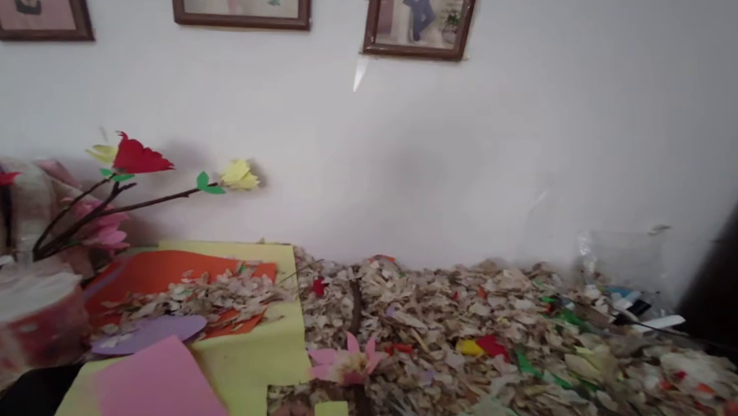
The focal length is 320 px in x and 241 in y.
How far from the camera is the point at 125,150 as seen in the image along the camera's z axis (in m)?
0.40

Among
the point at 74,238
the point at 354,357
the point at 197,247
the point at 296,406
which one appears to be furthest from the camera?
the point at 197,247

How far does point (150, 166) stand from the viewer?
41.5cm

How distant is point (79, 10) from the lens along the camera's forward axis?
1.332 ft

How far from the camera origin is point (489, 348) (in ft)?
1.53

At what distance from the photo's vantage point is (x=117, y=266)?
1.767ft

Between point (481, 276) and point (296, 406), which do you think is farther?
point (481, 276)

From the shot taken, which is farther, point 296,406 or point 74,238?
point 74,238

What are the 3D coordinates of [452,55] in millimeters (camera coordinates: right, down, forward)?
(124, -306, 471)

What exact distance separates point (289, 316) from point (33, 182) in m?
0.44

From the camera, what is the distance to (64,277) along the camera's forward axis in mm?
349

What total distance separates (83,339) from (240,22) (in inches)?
24.34

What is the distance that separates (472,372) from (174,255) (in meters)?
0.55

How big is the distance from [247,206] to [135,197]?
20.3 cm

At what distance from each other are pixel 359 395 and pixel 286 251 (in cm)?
32.0

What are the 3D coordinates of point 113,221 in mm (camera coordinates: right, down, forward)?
(-410, 28, 477)

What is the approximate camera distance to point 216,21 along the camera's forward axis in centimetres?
43.8

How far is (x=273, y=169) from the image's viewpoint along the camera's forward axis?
558 millimetres

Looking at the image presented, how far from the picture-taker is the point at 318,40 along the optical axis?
465 mm

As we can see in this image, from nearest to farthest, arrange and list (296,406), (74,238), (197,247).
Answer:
(296,406) → (74,238) → (197,247)

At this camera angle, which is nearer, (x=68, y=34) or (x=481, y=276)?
(x=68, y=34)

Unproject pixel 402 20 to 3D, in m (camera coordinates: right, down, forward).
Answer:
(0.047, -0.362, 0.445)

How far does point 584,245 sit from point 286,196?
56.9 centimetres
